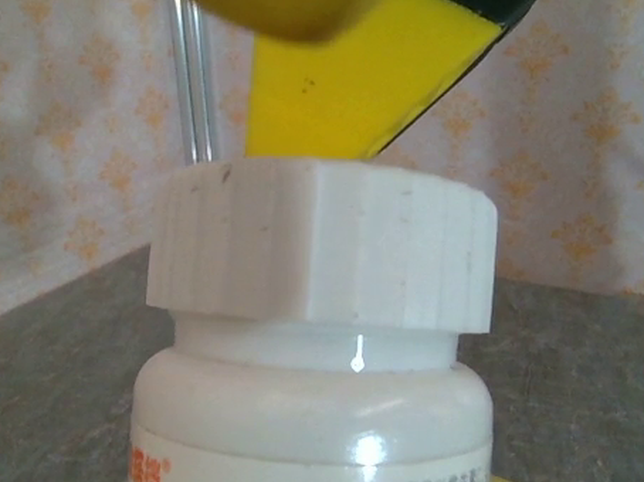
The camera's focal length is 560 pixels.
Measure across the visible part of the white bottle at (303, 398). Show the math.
Real span ≈ 3.9 cm
Opposite edges: (135, 393), (489, 405)
Span in pixels = √((489 - 135)² + (405 - 393)²) = 354 px
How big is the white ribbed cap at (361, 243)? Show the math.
Real span ≈ 3.8 cm
Opposite edges: (152, 231), (494, 252)
Span in pixels = √((494 - 152)² + (252 - 231)²) = 343 px
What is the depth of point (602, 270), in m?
0.596
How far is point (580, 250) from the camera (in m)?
0.599
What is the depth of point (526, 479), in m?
0.330
